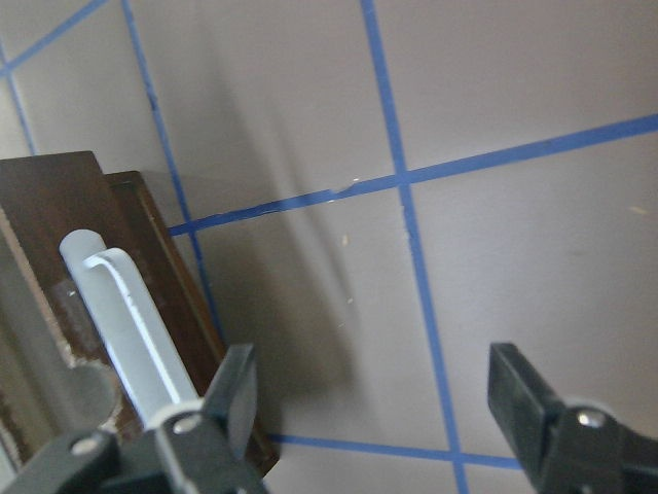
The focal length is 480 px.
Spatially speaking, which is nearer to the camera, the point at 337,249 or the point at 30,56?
the point at 337,249

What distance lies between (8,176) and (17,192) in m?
0.01

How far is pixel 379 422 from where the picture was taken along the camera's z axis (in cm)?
43.0

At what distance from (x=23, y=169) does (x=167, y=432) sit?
289mm

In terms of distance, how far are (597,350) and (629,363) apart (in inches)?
0.78

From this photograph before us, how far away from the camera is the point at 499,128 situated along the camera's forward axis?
1.013ft

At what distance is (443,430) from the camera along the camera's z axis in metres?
0.40

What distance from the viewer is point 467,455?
39.5 centimetres

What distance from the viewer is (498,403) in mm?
146

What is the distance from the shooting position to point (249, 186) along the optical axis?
427 mm

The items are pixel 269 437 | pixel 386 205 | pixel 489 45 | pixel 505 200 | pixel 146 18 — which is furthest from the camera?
pixel 269 437

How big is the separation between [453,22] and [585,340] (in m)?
0.23

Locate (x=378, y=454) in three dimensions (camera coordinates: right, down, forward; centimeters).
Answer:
(3.8, 19.2, 44.2)

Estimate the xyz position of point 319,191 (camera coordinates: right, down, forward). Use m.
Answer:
(-0.015, -0.043, 0.392)

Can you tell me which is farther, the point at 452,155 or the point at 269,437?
the point at 269,437

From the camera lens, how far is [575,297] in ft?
1.04

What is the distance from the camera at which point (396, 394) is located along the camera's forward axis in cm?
41.3

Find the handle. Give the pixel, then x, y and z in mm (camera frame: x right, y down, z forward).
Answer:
(129, 325), at (-135, 52, 312)
